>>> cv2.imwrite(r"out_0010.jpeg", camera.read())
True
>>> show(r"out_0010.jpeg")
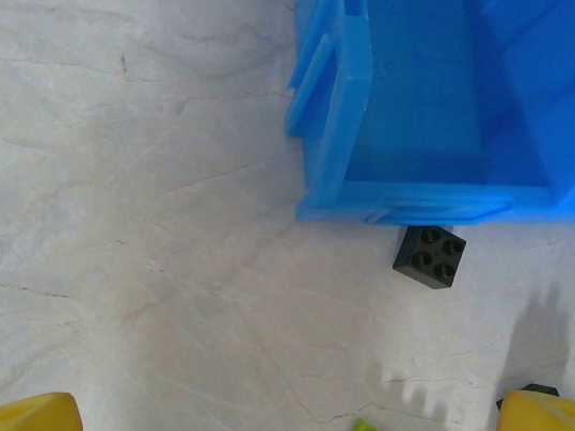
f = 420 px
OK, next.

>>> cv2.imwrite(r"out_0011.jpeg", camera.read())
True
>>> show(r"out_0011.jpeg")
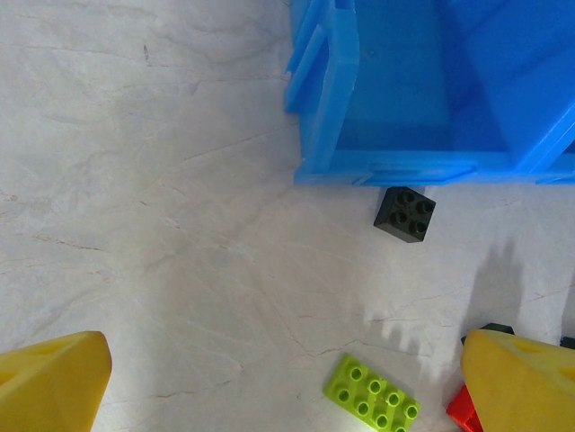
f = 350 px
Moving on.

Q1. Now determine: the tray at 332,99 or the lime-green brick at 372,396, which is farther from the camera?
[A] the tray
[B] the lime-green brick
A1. B

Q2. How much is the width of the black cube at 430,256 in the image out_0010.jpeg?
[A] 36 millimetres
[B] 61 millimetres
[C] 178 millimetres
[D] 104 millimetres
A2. A

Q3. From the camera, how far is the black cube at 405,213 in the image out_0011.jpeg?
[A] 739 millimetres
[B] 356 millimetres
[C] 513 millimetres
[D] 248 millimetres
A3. D

